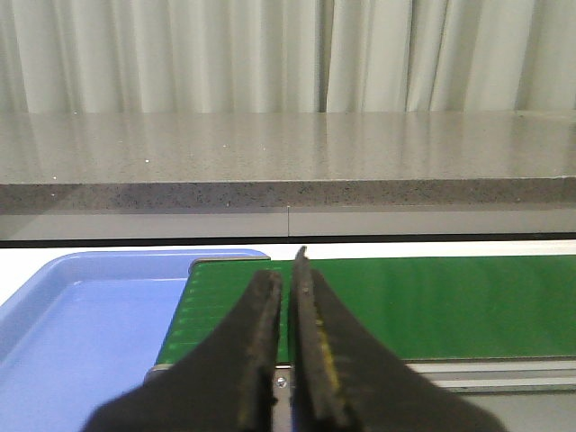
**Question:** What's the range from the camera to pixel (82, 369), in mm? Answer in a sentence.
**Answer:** From the viewpoint of this photo, pixel (82, 369) is 391 mm away.

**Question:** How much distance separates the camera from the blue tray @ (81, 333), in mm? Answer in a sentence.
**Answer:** From the lens, the blue tray @ (81, 333) is about 439 mm away.

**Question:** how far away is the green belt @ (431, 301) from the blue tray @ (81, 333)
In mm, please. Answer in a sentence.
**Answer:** The actual distance between the blue tray @ (81, 333) and the green belt @ (431, 301) is close to 332 mm.

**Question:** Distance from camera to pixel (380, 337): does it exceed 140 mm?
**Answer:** Yes.

